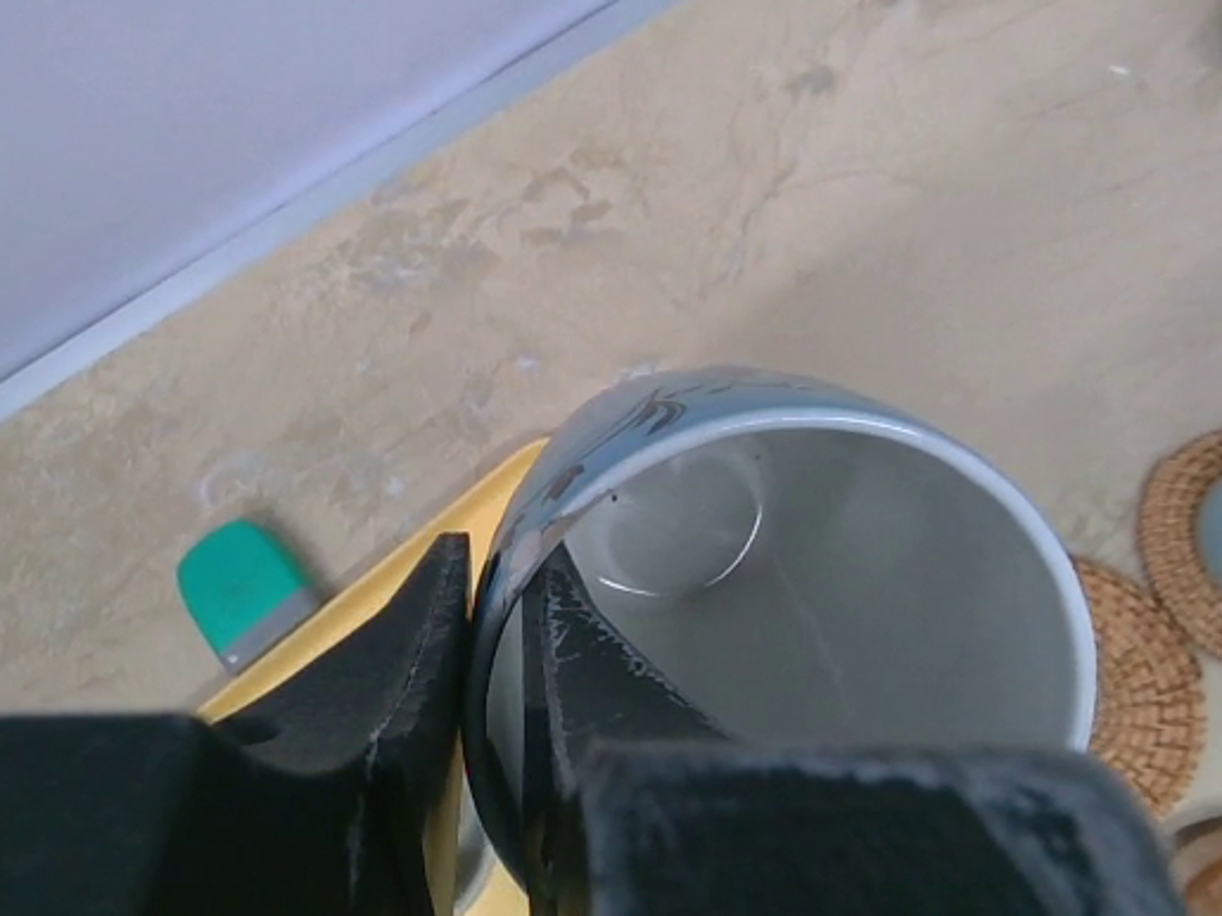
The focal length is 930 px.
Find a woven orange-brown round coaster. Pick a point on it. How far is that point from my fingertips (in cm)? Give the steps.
Where the fingertips would meet: at (501, 552), depth ≈ 14.8 cm
Woven orange-brown round coaster: at (1149, 696), depth ≈ 34.6 cm
Forward = object depth - fingertip depth = 34.6 - 14.8 = 19.8 cm
Right of the fingertips ≈ 23.4 cm
Down from the fingertips ≈ 8.9 cm
Total distance = √(forward² + right² + down²) = √(19.8² + 23.4² + 8.9²) = 31.9 cm
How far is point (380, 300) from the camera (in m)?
0.409
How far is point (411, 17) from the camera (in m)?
0.381
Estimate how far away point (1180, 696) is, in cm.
34.5
